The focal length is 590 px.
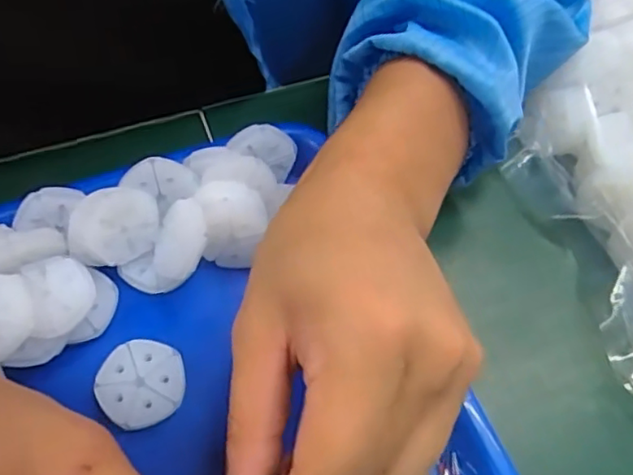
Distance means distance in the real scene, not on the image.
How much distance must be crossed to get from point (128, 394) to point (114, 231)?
0.243 ft

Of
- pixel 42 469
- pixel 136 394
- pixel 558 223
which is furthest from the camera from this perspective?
pixel 558 223

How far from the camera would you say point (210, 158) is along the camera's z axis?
11.51 inches

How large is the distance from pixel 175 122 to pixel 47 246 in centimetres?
11.5

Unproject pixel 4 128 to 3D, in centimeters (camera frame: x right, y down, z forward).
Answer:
(-17.3, -6.1, 32.7)

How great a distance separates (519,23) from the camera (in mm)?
279

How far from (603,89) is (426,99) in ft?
0.429

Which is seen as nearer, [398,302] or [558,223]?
[398,302]

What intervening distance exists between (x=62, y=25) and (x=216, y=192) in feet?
0.479

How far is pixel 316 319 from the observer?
17.7 cm

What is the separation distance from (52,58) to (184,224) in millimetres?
143

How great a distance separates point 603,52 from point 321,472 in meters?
0.287

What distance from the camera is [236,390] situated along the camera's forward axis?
202 millimetres

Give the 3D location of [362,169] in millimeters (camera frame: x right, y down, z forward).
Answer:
(18, -27, 235)

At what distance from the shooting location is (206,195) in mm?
281

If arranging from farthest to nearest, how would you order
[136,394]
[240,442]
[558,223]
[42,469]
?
[558,223]
[136,394]
[240,442]
[42,469]

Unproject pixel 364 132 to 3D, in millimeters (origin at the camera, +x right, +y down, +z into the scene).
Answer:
(20, -44, 251)

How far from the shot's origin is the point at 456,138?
0.278 m

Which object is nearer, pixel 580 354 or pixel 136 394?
pixel 136 394

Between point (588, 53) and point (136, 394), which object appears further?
point (588, 53)

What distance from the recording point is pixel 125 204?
274 millimetres

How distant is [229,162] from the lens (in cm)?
29.0

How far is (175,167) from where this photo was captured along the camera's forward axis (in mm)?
285
